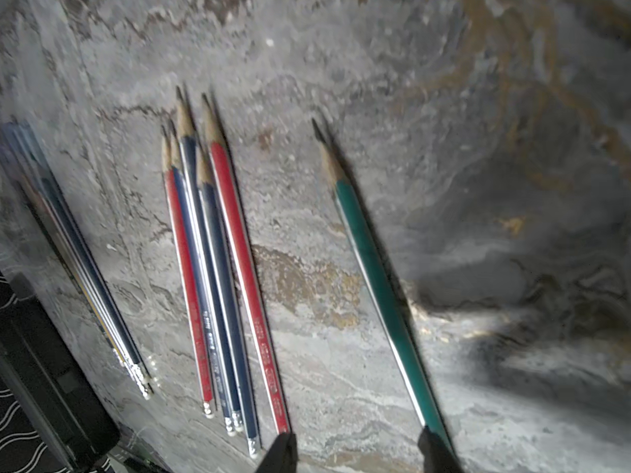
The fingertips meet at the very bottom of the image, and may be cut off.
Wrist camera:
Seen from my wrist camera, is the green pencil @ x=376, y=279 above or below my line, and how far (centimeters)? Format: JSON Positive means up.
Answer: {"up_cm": 3.4}
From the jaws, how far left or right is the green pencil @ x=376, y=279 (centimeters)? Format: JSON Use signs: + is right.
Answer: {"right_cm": 0.3}
